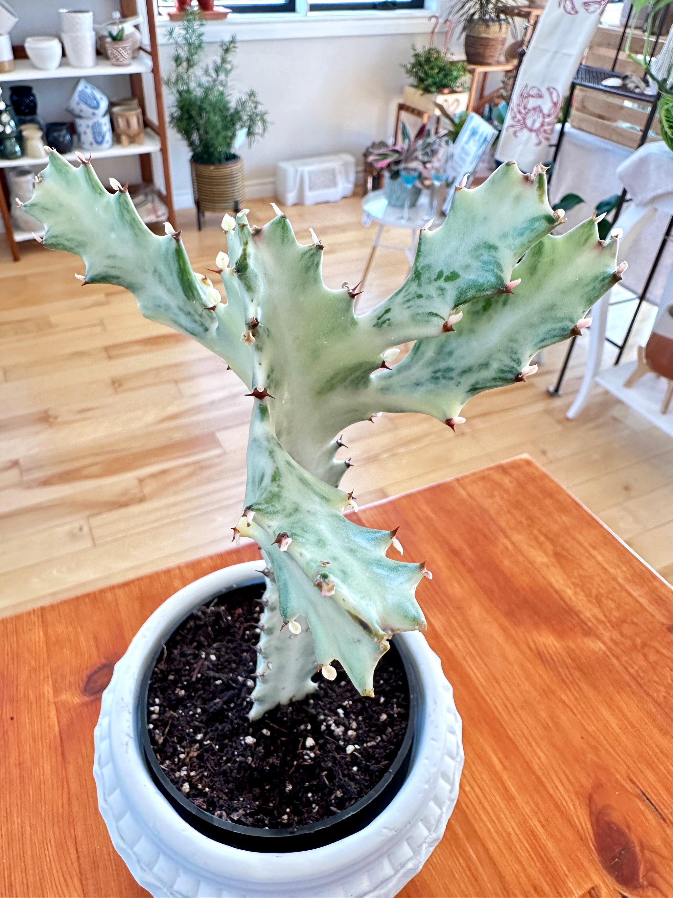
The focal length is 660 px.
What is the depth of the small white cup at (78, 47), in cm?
240.6
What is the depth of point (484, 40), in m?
3.170
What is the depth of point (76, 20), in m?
2.346
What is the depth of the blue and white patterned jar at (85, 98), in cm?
250.0
